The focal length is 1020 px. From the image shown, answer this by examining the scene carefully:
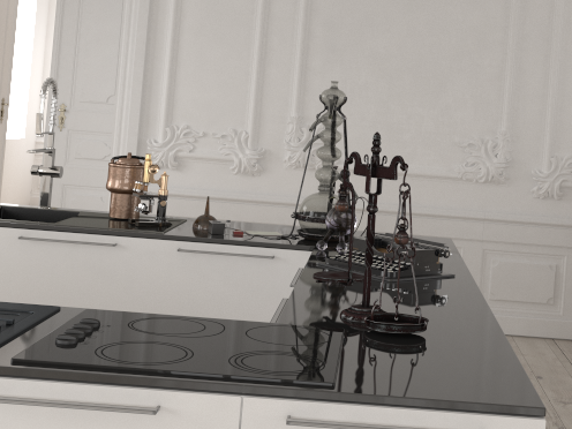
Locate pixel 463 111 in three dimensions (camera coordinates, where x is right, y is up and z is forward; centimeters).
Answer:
(119, 69, 680)

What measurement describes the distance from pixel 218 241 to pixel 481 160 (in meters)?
3.20

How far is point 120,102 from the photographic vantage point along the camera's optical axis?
700 centimetres

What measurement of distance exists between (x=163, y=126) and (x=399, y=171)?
1619 mm

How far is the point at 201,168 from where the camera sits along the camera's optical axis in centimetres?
700

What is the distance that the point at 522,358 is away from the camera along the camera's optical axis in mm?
6283

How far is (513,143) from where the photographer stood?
267 inches

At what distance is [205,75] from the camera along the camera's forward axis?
273 inches

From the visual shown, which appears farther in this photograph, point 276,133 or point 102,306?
point 276,133

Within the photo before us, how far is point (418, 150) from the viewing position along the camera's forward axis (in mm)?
6851

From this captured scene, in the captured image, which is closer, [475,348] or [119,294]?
[475,348]

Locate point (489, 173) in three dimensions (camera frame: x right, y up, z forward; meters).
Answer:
(1.36, 0.27, 6.78)

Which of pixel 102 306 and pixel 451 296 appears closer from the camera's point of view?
pixel 451 296

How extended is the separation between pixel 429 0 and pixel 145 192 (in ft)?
10.4

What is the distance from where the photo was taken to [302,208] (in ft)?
13.7

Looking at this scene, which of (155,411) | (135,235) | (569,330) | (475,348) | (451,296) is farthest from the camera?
(569,330)

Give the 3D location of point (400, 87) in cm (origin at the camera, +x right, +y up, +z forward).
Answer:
(77, 86, 682)

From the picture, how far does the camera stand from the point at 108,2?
7506 millimetres

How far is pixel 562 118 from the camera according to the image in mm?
6741

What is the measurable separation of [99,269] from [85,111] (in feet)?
12.2

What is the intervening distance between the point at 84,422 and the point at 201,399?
223 mm

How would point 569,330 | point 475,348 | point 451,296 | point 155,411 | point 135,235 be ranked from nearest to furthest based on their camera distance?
point 155,411 < point 475,348 < point 451,296 < point 135,235 < point 569,330

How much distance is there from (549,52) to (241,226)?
3164 mm
